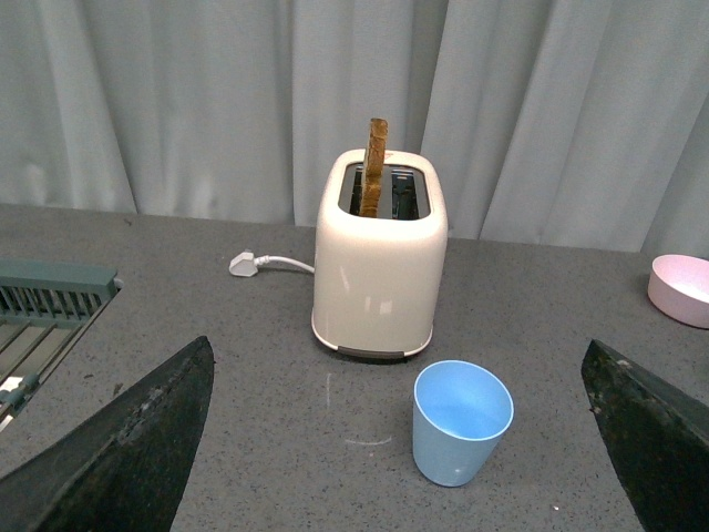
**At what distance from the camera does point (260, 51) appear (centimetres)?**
59.2 cm

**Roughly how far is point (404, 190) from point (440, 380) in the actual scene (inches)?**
9.2 in

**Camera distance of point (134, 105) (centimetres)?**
65.0 cm

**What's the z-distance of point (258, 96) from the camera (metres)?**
0.625 m

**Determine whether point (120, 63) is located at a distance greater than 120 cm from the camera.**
No

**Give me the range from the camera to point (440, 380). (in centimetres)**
38.8 cm

